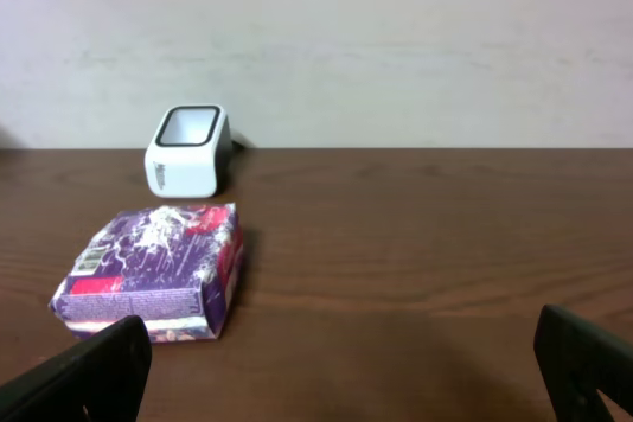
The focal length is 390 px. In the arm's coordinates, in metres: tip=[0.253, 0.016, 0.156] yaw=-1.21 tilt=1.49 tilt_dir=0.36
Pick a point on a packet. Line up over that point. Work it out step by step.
Packet: at (153, 274)
Spot straight below the gripper: below the picture
Gap right in the picture ≈ -0.135 m
Gap up in the picture ≈ 0.150 m
Picture right, in the arm's axes = (cos(yaw), sin(yaw)) = (cos(-1.21), sin(-1.21)) = (0.353, -0.936)
Picture up, in the arm's axes = (-sin(yaw), cos(yaw)) = (0.936, 0.353)
Move = gap right × picture right + gap up × picture up = -0.135 × (0.353, -0.936) + 0.150 × (0.936, 0.353) = (0.093, 0.179) m
New position = tip + move = (0.253, 0.016) + (0.093, 0.179) = (0.346, 0.195) m
Length of the move = √(0.093² + 0.179²) = 0.202 m
Lined up to begin with (within 0.02 m)? 0.202 ≥ 0.02, so no
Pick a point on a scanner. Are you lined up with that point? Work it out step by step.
Scanner: at (187, 149)
Spot straight below the gripper: below the picture
Gap right in the picture ≈ -0.179 m
Gap up in the picture ≈ 0.366 m
Picture right, in the arm's axes = (cos(yaw), sin(yaw)) = (cos(-1.21), sin(-1.21)) = (0.353, -0.936)
Picture up, in the arm's axes = (-sin(yaw), cos(yaw)) = (0.936, 0.353)
Move = gap right × picture right + gap up × picture up = -0.179 × (0.353, -0.936) + 0.366 × (0.936, 0.353) = (0.279, 0.297) m
New position = tip + move = (0.253, 0.016) + (0.279, 0.297) = (0.532, 0.313) m
Length of the move = √(0.279² + 0.297²) = 0.407 m
Lined up (within 0.02 m)? 0.407 ≥ 0.02, so no
